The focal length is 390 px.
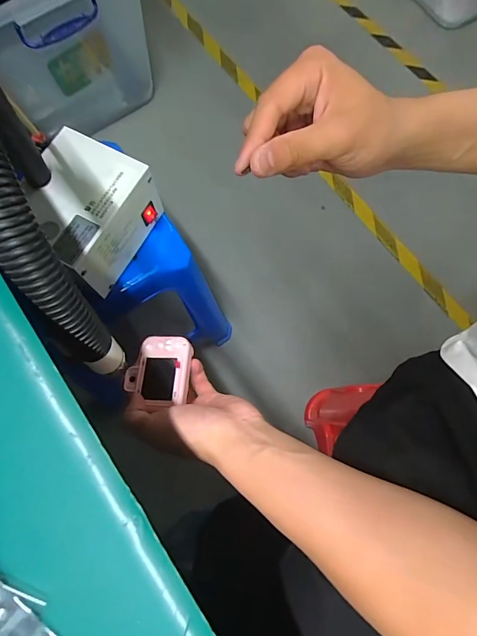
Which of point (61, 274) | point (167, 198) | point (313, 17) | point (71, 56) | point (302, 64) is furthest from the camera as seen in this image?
point (313, 17)

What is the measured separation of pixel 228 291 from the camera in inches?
42.52

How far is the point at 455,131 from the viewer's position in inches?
11.15

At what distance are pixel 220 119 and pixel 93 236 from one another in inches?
34.01

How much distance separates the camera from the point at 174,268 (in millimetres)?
577

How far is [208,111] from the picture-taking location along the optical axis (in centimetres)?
115.4

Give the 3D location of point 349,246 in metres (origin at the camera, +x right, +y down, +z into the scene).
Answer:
(0.321, -0.207, 1.132)

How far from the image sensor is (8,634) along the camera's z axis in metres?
0.152

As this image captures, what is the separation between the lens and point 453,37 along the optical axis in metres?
1.311

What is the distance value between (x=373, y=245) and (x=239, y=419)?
0.935m

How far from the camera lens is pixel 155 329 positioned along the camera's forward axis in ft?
3.131

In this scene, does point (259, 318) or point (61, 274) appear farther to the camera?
point (259, 318)

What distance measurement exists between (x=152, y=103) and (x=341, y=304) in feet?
2.604

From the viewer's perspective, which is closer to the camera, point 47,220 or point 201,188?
point 47,220

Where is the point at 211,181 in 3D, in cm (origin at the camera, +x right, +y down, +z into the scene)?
(-7.8, -39.5, 113.1)

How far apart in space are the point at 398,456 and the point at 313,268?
33.55 inches

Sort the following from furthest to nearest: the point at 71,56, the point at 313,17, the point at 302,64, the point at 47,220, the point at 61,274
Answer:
the point at 313,17, the point at 71,56, the point at 47,220, the point at 302,64, the point at 61,274

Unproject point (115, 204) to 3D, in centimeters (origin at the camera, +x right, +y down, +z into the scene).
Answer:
(-14.5, -13.4, 46.2)

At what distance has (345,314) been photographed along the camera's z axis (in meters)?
1.078

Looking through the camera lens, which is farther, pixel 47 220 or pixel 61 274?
pixel 47 220

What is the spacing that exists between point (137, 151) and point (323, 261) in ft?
1.989

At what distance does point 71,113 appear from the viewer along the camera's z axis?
1.117 m

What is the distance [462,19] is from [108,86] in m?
1.160
